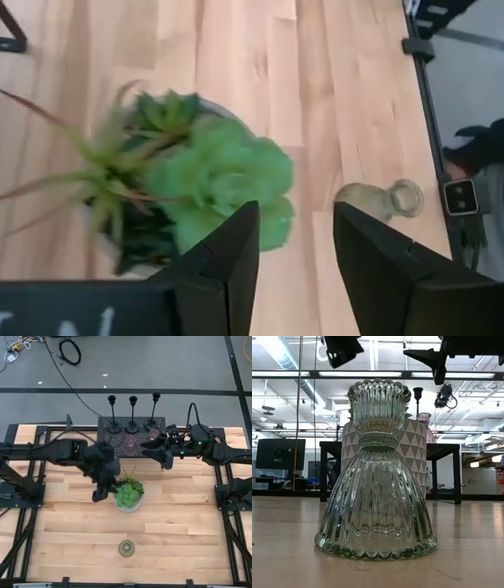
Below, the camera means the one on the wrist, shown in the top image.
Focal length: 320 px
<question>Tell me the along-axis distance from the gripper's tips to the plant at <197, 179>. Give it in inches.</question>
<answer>3.1 inches.</answer>
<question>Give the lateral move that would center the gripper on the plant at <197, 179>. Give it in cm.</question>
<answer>5.3 centimeters to the left.</answer>
